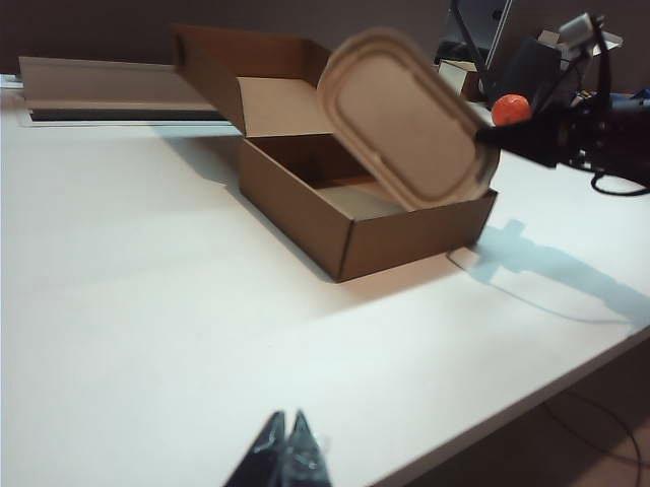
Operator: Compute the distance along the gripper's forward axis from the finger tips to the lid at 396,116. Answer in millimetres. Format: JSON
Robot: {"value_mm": 414}
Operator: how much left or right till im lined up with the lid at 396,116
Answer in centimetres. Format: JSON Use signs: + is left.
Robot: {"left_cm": -7.0}
